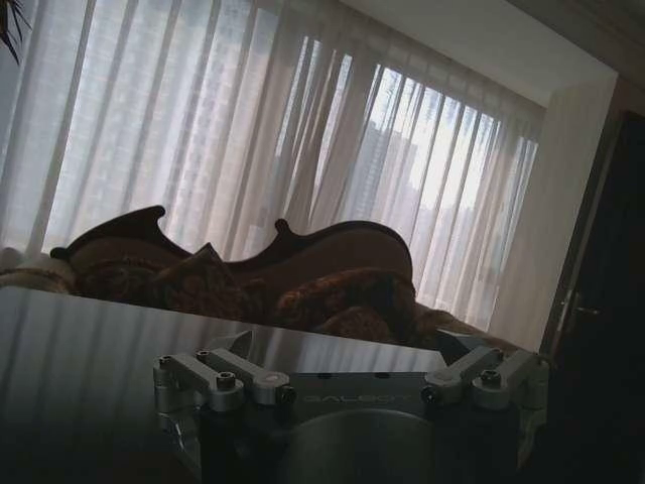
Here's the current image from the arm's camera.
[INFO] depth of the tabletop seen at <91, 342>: 0.4 m
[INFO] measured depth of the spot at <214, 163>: 2.3 m
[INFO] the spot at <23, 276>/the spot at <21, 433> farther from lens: the spot at <23, 276>
